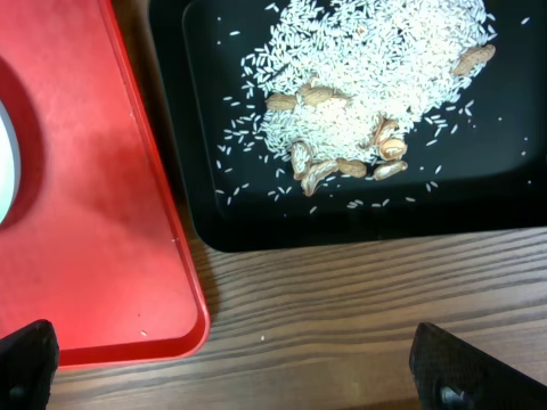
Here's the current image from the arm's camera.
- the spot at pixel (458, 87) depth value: 0.257 m
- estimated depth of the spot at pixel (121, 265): 0.325 m
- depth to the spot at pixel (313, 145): 0.274 m
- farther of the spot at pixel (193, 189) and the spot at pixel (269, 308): the spot at pixel (269, 308)
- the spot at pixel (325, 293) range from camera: 0.320 m
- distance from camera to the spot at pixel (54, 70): 0.269 m
